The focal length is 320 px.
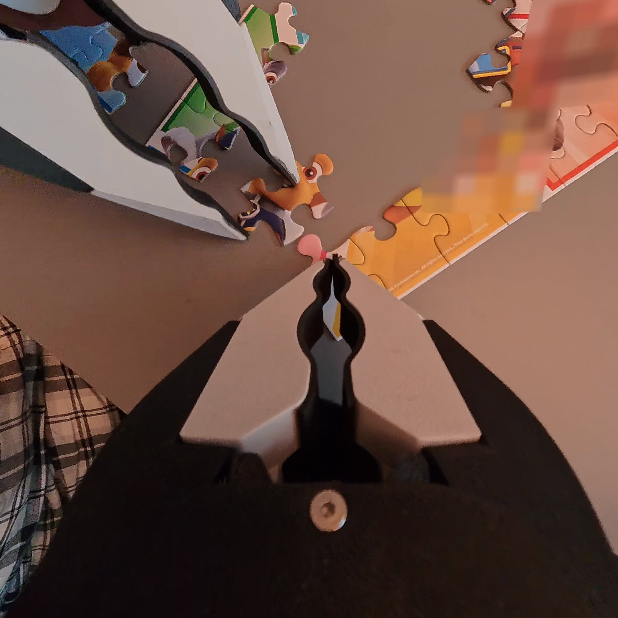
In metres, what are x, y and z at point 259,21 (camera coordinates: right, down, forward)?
(-0.026, -0.159, 0.168)

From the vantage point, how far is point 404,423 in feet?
0.219

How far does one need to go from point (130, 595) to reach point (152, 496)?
15 millimetres

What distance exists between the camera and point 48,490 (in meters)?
0.303

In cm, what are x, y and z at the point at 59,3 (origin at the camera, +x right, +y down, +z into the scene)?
(-8.5, -10.6, 11.0)

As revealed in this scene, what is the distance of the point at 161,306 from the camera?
0.168 metres

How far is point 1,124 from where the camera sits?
9.1cm

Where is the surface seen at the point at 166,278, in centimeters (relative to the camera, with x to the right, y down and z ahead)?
(-7.2, -1.6, 16.9)

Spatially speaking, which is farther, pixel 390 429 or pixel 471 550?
pixel 390 429

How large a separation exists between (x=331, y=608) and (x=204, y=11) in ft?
0.476

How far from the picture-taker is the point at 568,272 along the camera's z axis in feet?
0.450

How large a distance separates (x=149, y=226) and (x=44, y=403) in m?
0.227

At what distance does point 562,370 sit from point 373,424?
0.120m

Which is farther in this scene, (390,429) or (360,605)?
(390,429)

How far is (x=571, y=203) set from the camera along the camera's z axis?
0.138 metres

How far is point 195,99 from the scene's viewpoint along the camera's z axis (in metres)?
0.171

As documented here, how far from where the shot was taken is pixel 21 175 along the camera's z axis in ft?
0.606

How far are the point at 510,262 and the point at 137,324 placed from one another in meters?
0.187

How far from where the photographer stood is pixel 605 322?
0.134m
